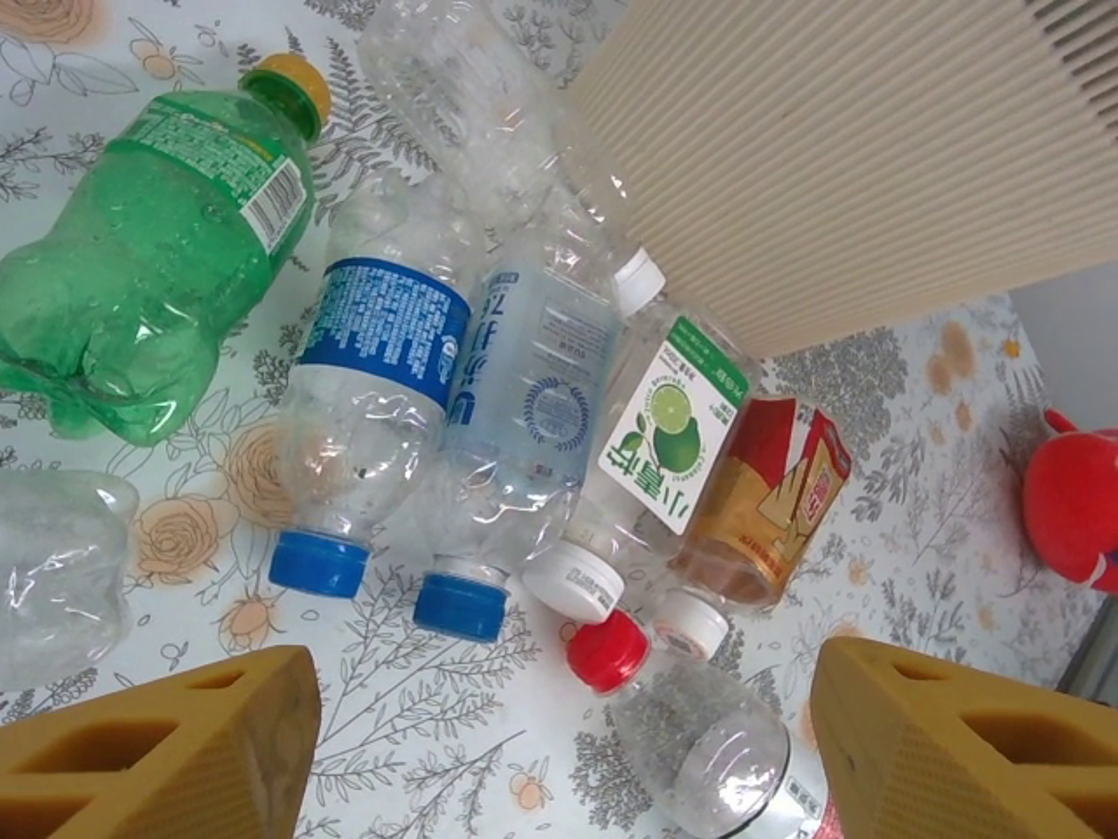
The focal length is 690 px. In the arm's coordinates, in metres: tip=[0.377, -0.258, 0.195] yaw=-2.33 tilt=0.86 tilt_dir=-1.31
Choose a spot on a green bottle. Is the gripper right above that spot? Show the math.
Green bottle: at (149, 263)
Going straight down, the gripper lands at: (301, 634)
Gap right in the picture ≈ -0.061 m
Gap up in the picture ≈ 0.102 m
Picture right, in the arm's axes = (cos(yaw), sin(yaw)) = (cos(-2.33), sin(-2.33)) = (-0.688, -0.725)
Picture up, in the arm's axes = (-sin(yaw), cos(yaw)) = (0.725, -0.688)
Move = gap right * picture right + gap up * picture up = -0.061 * (-0.688, -0.725) + 0.102 * (0.725, -0.688) = (0.116, -0.026) m
Target = tip + move = (0.377, -0.258) + (0.116, -0.026) = (0.493, -0.284) m
Length of the move = sqrt(0.116^2 + (-0.026)^2) = 0.119 m
Lined up (within 0.02 m)? 0.119 >= 0.02, so no
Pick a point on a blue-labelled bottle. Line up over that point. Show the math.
Blue-labelled bottle: at (376, 376)
Going straight down, the gripper lands at: (301, 634)
Gap right in the picture ≈ 0.007 m
Gap up in the picture ≈ 0.083 m
Picture right, in the arm's axes = (cos(yaw), sin(yaw)) = (cos(-2.33), sin(-2.33)) = (-0.688, -0.725)
Picture up, in the arm's axes = (-sin(yaw), cos(yaw)) = (0.725, -0.688)
Move = gap right * picture right + gap up * picture up = 0.007 * (-0.688, -0.725) + 0.083 * (0.725, -0.688) = (0.055, -0.062) m
Target = tip + move = (0.377, -0.258) + (0.055, -0.062) = (0.432, -0.320) m
Length of the move = sqrt(0.055^2 + (-0.062)^2) = 0.083 m
Already lined up (within 0.02 m)? 0.083 >= 0.02, so no
